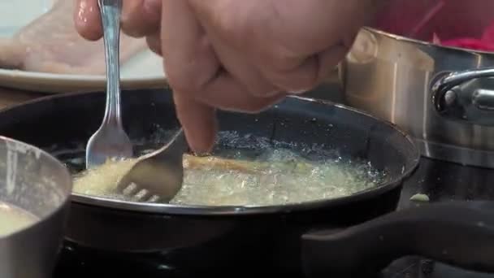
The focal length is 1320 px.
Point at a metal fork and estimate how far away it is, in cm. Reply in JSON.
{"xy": [157, 172], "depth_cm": 76.0}
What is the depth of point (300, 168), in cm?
80.4
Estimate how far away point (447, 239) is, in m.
0.605
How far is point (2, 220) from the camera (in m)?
0.612
